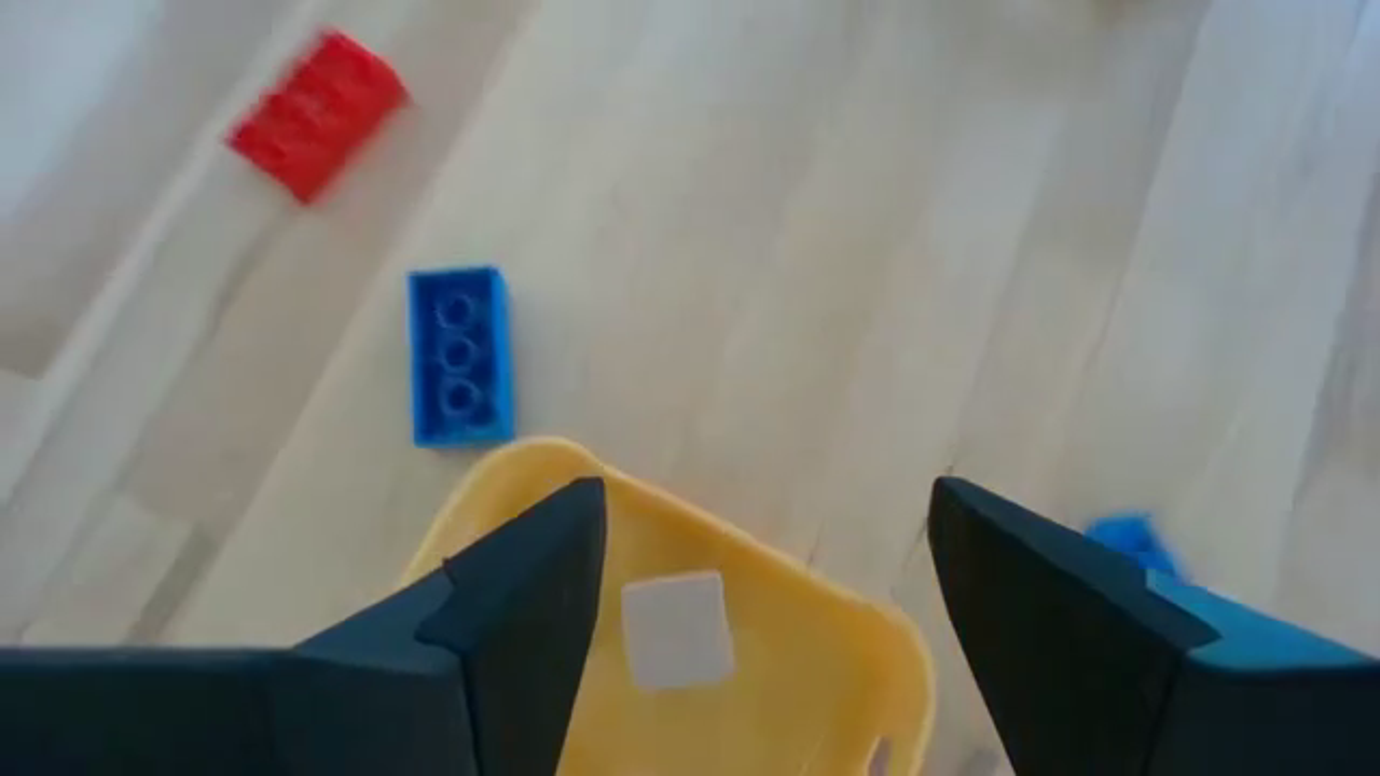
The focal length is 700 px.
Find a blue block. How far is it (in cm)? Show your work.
Location: (458, 298)
Endpoints: (454, 271), (465, 445)
Size in pixels = sqrt((465 - 454)**2 + (445 - 271)**2) = 174 px
True size ~ 6.6 cm
Depth = focal length * true size / size in pixels = 700 * 6.6 / 174 = 26.6 cm
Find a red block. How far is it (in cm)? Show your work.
Location: (313, 119)
Endpoints: (267, 171), (373, 55)
Size in pixels = sqrt((373 - 267)**2 + (171 - 55)**2) = 157 px
True size ~ 6.3 cm
Depth = focal length * true size / size in pixels = 700 * 6.3 / 157 = 28.1 cm
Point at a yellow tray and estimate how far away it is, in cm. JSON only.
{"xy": [816, 710], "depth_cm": 25.2}
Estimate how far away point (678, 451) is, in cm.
27.7
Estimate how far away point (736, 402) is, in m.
0.28
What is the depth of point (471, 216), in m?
0.29
